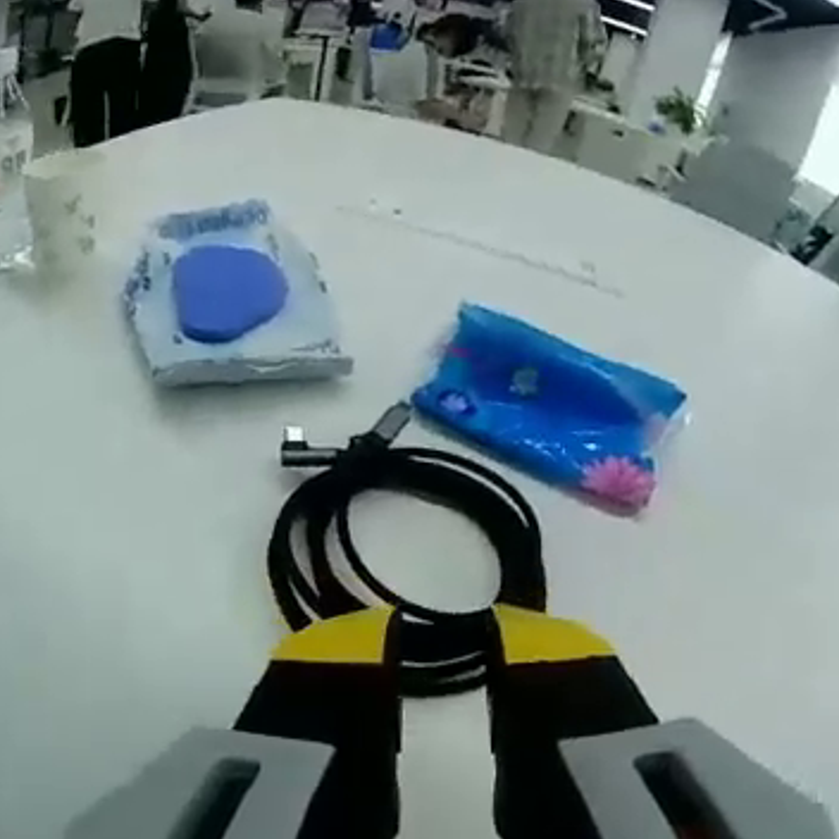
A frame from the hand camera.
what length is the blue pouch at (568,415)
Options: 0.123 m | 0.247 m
0.123 m
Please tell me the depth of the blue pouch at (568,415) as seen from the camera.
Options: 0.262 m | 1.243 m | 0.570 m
0.262 m
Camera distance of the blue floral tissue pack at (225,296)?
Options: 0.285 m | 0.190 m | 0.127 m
0.285 m
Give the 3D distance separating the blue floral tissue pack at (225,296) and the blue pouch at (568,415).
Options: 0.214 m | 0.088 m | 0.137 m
0.214 m
